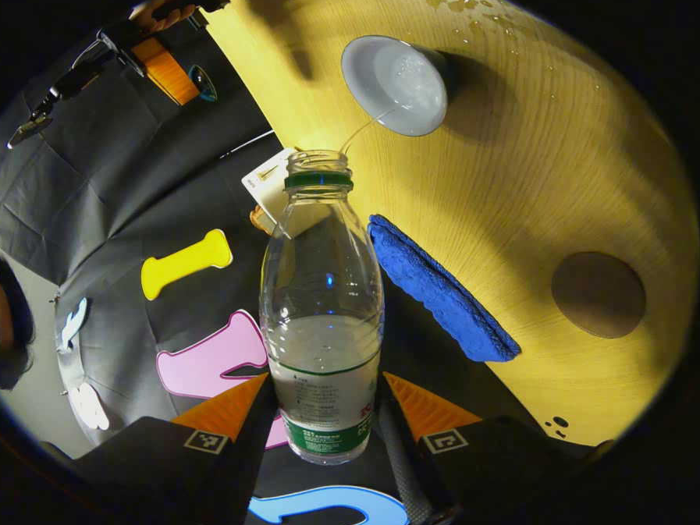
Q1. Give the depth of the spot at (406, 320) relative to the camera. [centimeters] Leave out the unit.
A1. 47.0

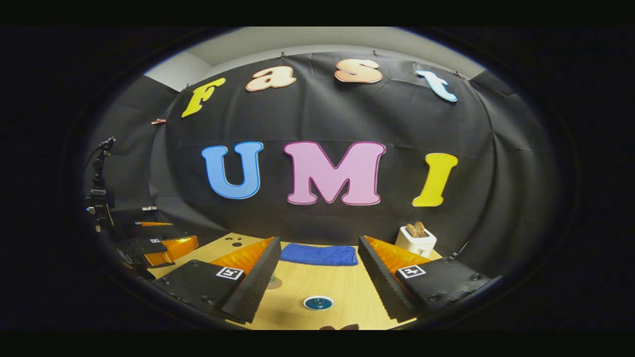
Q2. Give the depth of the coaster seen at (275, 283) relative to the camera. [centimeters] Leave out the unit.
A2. 48.3

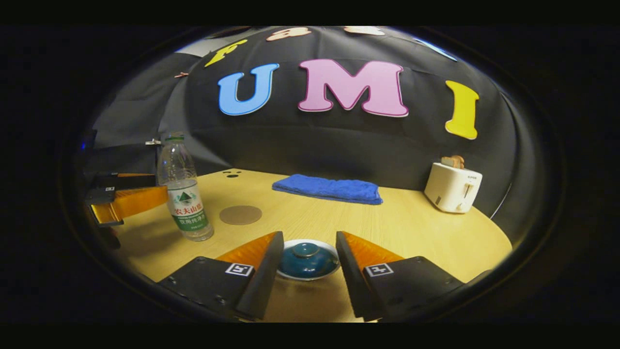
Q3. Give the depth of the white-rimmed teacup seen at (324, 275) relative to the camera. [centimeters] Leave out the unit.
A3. 13.2

